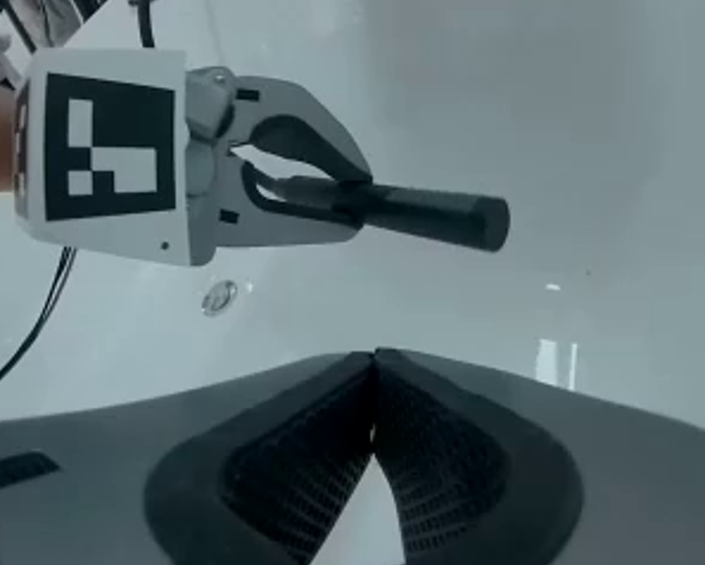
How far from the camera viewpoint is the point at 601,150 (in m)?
0.290

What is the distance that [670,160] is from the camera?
0.265 m

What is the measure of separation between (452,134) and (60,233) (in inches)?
13.75

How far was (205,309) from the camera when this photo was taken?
604 mm

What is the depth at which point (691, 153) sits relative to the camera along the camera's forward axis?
0.250 meters

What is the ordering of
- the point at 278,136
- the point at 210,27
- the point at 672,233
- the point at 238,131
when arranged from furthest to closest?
1. the point at 210,27
2. the point at 672,233
3. the point at 278,136
4. the point at 238,131

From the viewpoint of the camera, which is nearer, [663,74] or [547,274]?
[663,74]

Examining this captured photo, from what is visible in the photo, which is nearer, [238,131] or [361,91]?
[238,131]

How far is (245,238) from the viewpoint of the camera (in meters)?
0.214

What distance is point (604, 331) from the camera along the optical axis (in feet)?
1.145

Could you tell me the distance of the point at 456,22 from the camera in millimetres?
271

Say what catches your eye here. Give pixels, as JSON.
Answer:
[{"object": "wand", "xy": [418, 212]}]

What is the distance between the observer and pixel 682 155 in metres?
0.256

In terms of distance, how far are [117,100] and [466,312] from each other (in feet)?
1.279

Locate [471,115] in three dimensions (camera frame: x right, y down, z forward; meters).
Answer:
(0.124, -0.168, 0.327)

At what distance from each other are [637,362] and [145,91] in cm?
46.5

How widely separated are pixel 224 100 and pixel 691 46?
393 mm

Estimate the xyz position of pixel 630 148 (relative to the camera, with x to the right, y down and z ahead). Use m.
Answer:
(0.275, -0.116, 0.277)
